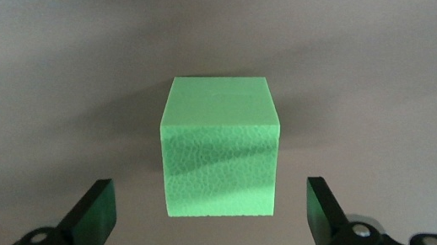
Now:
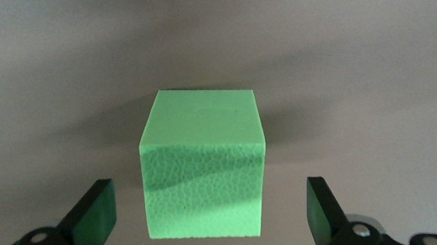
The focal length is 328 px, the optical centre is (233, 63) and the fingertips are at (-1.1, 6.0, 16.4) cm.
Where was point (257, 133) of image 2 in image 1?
[272, 116]
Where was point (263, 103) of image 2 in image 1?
[275, 90]
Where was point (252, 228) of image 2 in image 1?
[266, 208]
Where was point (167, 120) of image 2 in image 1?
[184, 104]
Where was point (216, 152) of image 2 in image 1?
[233, 133]
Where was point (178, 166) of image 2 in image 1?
[196, 146]
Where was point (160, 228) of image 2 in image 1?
[178, 206]
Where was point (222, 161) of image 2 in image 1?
[238, 141]
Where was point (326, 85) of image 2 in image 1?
[336, 73]
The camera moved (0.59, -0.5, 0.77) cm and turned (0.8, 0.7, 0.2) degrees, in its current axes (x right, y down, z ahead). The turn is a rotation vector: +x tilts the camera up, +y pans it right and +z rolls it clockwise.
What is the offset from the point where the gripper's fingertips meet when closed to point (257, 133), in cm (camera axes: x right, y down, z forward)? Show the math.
In image 1: (272, 116)
Lens distortion: small
With the camera's turn undone = (272, 116) rotated by (-0.8, -0.7, -0.2) degrees = (268, 121)
Disparity in y = 121 - 133 = -12 px
Pixels from centre = 121 - 63 = 58 px
Depth = (focal length * move down - pixels from centre * move ahead) / disparity = (328 * (-0.5) - 58 * 0.77) / (-12) = (-164 - 44.66) / (-12) = -208.66 / (-12) = 17.4 cm
Right of the camera = (x - centre x) * depth / focal length = (257 - 233) * 17.4 / 328 = 1.3 cm
Down from the camera = (y - centre y) * depth / focal length = (133 - 63) * 17.4 / 328 = 3.7 cm
From the fingertips = (right, down, depth) - fingertips = (1.3, 3.7, 17.4) - (-1.1, 6.0, 16.4) = (2.4, -2.3, 1.0) cm
If I closed now, would that point be between the fingertips? no
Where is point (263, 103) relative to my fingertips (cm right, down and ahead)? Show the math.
In image 1: (275, 90)
Lens distortion: small
With the camera's turn undone = (275, 90) rotated by (-0.8, -0.7, -0.2) degrees = (271, 94)
Disparity in y = 94 - 103 = -9 px, too small to triangulate
Estimated depth ≈ 21.2 cm
Right of the camera = (x - centre x) * depth / focal length = (263 - 233) * 21.2 / 328 = 1.9 cm
Down from the camera = (y - centre y) * depth / focal length = (103 - 63) * 21.2 / 328 = 2.6 cm
From the fingertips = (right, down, depth) - fingertips = (1.9, 2.6, 21.2) - (-1.1, 6.0, 16.4) = (3.0, -3.4, 4.8) cm
If I closed now, would that point be between the fingertips? no
